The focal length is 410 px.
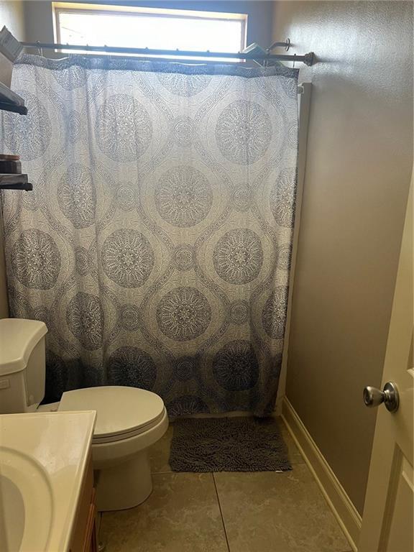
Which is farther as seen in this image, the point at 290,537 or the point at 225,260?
the point at 225,260

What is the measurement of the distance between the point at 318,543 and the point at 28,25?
2.97m

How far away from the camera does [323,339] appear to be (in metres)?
1.85

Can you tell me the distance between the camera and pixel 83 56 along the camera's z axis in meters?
1.86

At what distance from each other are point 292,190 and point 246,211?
0.26 m

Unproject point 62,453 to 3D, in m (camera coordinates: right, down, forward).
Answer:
(-0.34, 0.41, 0.94)

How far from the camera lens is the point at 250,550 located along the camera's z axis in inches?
61.6

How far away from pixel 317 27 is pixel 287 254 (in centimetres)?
106

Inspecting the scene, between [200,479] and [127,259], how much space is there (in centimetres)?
112

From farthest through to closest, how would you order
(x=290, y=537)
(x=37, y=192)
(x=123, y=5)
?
(x=123, y=5) → (x=37, y=192) → (x=290, y=537)

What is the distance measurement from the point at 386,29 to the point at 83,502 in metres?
1.63

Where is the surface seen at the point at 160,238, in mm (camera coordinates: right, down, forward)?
(-236, -189, 2068)

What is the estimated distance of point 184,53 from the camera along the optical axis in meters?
1.88

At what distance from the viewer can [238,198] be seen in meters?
2.06

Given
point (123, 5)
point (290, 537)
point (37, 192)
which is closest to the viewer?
point (290, 537)

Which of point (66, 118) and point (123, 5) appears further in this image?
point (123, 5)

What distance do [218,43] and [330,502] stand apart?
2.61 metres

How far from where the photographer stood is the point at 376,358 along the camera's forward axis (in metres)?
1.42

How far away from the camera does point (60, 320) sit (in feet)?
7.00

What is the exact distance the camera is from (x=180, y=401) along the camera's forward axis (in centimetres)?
234

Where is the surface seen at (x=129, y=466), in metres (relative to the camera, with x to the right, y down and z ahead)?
(-0.33, 0.81, 1.73)

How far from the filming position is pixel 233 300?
7.22 feet
